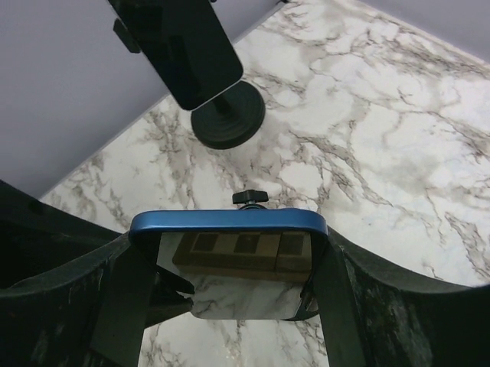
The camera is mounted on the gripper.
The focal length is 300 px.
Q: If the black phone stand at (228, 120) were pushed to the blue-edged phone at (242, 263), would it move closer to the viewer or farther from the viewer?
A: closer
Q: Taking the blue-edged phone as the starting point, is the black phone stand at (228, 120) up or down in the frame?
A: up
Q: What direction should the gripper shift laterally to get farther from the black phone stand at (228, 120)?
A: right
